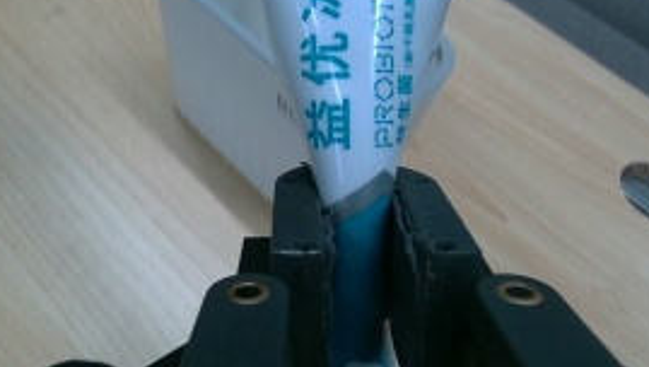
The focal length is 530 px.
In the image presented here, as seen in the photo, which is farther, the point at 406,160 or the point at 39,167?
the point at 406,160

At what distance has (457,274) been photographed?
0.076 m

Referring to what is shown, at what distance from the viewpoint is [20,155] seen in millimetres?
304

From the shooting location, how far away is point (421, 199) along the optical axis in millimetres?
91

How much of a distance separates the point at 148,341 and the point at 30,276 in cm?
7.3

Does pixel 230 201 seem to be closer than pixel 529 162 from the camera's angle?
Yes

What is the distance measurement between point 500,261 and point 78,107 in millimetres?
279

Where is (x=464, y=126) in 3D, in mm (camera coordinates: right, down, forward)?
(98, -40, 372)

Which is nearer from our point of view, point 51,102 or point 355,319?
point 355,319

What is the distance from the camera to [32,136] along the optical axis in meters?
0.311

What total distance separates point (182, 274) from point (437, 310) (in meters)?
0.231

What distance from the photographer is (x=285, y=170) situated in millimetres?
267

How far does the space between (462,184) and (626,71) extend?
4.072ft

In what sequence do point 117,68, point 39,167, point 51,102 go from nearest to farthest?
point 39,167 < point 51,102 < point 117,68

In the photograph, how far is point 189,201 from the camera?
0.306 m

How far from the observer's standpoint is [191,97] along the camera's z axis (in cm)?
30.0

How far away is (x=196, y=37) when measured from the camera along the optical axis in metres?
0.252

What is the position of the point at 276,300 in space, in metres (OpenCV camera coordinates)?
(-0.006, 0.015, 0.070)

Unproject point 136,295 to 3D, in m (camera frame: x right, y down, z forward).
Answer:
(-0.100, 0.060, 0.277)

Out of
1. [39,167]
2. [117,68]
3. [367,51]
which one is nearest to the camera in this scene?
[367,51]

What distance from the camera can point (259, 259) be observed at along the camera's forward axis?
8.5 cm

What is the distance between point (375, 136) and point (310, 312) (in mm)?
30

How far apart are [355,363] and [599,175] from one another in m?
0.335
